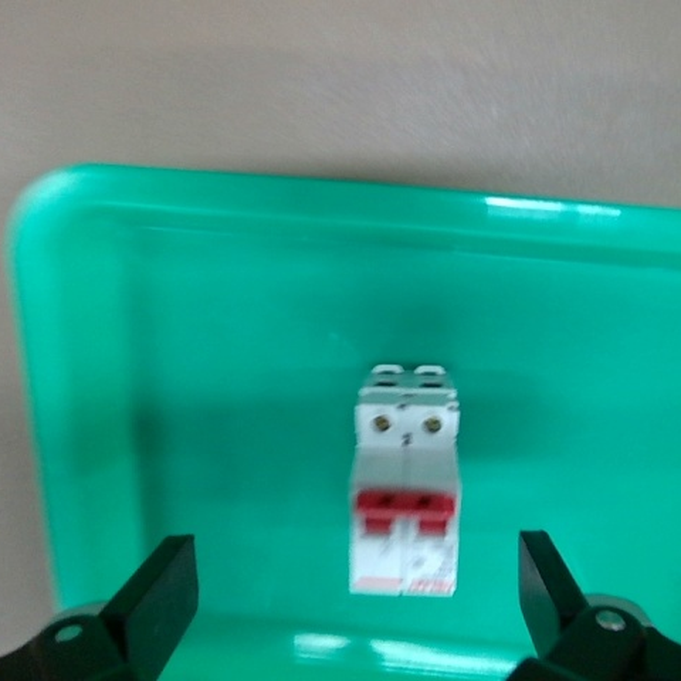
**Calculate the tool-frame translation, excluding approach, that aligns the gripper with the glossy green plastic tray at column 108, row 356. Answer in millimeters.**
left by 109 mm / up by 46 mm

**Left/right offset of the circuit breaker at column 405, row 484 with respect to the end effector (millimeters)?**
right by 15 mm

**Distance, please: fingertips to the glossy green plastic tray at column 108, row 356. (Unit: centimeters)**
13.9 cm

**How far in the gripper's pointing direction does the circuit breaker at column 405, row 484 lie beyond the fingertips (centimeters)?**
1.3 cm

